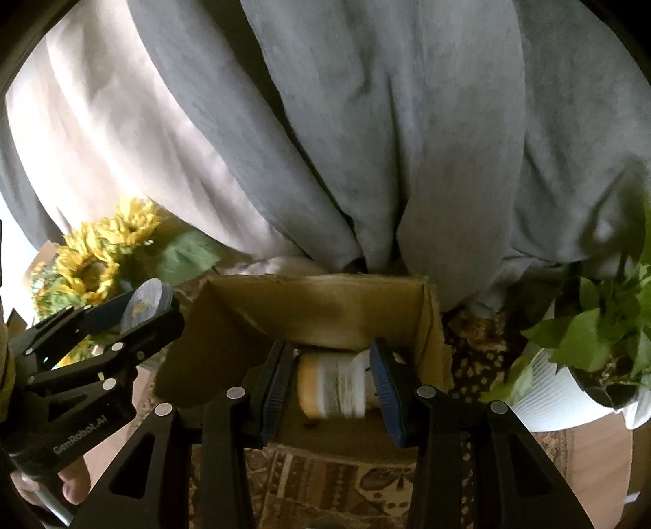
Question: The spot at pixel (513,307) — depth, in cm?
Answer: It's roughly 28.2 centimeters from the lens.

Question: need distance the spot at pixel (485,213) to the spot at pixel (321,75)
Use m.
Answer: That's roughly 0.152 meters.

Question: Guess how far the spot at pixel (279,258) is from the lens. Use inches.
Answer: Somewhere near 14.9 inches.

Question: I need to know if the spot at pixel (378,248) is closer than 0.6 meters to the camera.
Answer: Yes.

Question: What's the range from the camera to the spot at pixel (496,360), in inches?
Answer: Roughly 10.5 inches from the viewpoint.

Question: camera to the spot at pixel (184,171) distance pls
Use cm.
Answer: It's 24.6 centimeters away.

